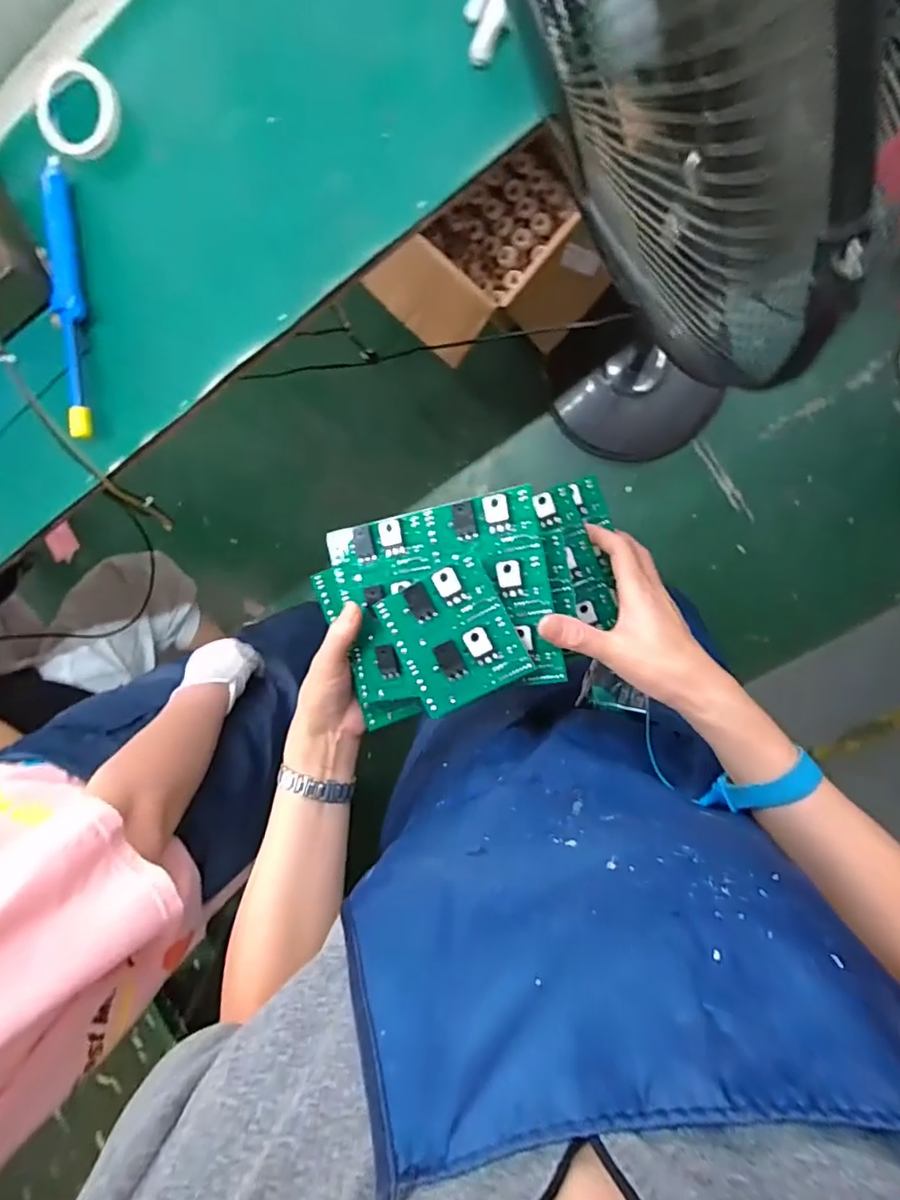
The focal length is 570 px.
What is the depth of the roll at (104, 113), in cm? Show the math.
Opposite edges: (79, 59), (79, 162)
Actual size ≈ 11.8 cm
Size in the image = 162 - 59 = 103 px
Depth = focal length * actual size / size in the image = 570 * 11.8 / 103 = 65.3 cm
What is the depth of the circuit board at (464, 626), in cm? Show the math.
Opposite edges: (410, 559), (480, 698)
Actual size ≈ 10.5 cm
Size in the image = sqrt((480 - 410)^2 + (698 - 559)^2) = 156 px
Depth = focal length * actual size / size in the image = 570 * 10.5 / 156 = 38.4 cm
